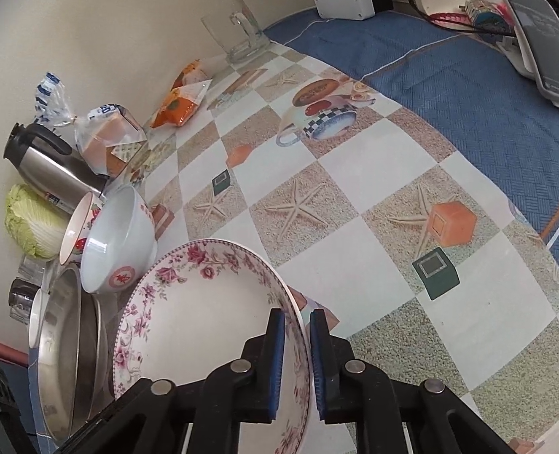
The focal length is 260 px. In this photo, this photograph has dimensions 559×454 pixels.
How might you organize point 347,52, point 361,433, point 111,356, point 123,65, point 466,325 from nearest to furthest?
point 361,433 < point 466,325 < point 111,356 < point 347,52 < point 123,65

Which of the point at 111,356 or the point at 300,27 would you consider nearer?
the point at 111,356

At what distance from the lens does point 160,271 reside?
0.624 ft

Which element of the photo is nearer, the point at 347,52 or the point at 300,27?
the point at 347,52

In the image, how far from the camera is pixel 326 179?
0.184 metres

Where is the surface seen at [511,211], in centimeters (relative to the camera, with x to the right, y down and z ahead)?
(13.9, -1.3, 10.9)

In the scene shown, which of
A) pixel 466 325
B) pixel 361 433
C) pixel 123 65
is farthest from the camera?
pixel 123 65

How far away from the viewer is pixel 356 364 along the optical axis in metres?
0.072

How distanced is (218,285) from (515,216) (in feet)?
0.657

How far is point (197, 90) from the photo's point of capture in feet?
1.139

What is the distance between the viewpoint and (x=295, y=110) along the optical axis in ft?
0.797

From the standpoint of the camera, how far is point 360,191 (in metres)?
0.166

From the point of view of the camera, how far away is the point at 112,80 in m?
0.417

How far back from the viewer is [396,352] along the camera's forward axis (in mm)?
112

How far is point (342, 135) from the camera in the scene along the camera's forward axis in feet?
0.644

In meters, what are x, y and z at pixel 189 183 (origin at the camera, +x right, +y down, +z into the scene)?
(-0.100, -0.049, 0.273)

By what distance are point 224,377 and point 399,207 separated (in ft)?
0.443

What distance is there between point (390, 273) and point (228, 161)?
189 mm

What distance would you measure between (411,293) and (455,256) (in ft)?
0.109

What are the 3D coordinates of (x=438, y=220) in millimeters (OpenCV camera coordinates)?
(93, -6, 132)

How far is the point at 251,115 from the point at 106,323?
30.4cm

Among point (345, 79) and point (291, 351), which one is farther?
point (345, 79)

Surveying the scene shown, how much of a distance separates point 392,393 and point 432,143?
0.165 meters
